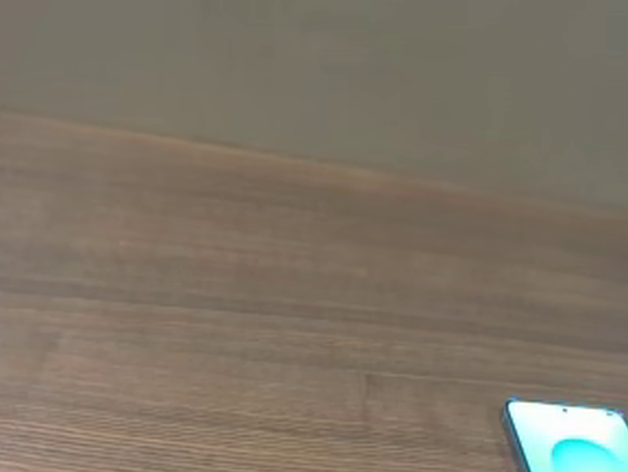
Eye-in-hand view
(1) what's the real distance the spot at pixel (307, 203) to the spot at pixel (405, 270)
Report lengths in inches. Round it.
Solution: 4
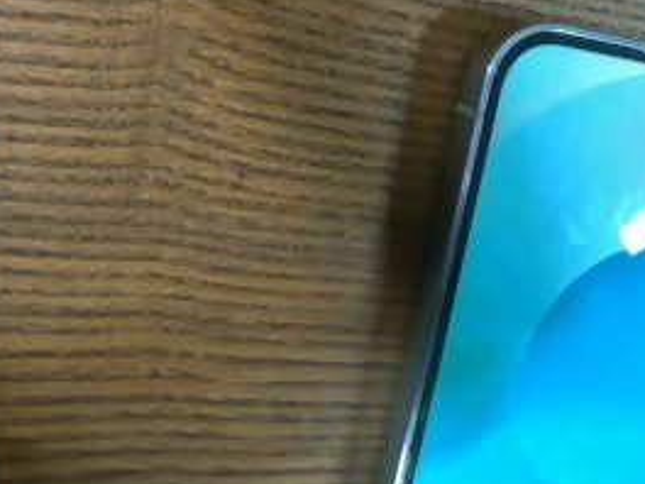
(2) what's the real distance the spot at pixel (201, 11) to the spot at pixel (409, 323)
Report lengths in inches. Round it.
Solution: 2
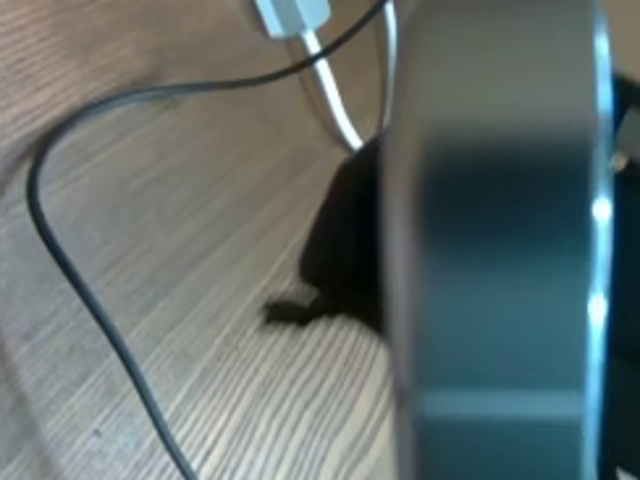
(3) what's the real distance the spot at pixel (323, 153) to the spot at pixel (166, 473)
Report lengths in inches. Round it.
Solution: 9
